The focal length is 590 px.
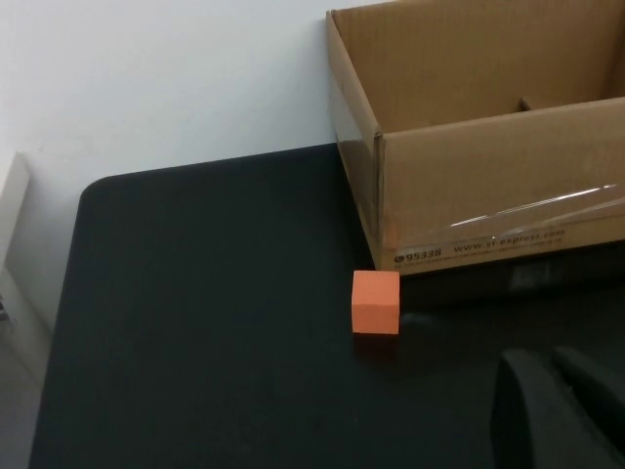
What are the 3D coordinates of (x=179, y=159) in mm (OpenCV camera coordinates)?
(-146, -93, 667)

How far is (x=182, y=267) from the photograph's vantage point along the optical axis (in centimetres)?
55.1

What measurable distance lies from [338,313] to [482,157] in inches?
6.76

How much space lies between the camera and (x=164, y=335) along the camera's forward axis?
0.494 meters

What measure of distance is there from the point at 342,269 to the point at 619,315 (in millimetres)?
227

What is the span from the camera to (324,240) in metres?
0.561

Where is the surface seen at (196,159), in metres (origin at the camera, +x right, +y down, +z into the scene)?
(-0.127, -0.094, 0.670)

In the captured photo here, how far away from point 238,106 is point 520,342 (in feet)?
1.217

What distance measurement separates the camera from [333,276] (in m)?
0.527

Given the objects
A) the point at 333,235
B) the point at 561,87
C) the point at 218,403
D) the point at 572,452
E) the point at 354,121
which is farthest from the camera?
the point at 561,87

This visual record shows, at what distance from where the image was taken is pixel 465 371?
44.5cm

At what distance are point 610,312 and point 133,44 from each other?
48.9cm

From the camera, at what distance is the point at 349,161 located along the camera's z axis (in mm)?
572

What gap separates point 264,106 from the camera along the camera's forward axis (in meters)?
0.638

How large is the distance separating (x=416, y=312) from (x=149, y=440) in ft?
0.751

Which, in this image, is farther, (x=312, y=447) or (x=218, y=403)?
(x=218, y=403)

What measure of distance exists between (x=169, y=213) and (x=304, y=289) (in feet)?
0.597

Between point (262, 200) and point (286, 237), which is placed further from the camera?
point (262, 200)

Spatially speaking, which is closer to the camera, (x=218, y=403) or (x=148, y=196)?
(x=218, y=403)

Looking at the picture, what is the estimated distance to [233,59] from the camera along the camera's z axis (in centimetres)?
59.8

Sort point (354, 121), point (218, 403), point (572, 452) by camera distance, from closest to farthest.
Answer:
point (572, 452) < point (218, 403) < point (354, 121)

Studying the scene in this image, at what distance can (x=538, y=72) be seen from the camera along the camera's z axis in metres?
0.640

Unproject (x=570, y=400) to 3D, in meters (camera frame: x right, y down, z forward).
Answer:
(0.040, 0.024, 0.090)
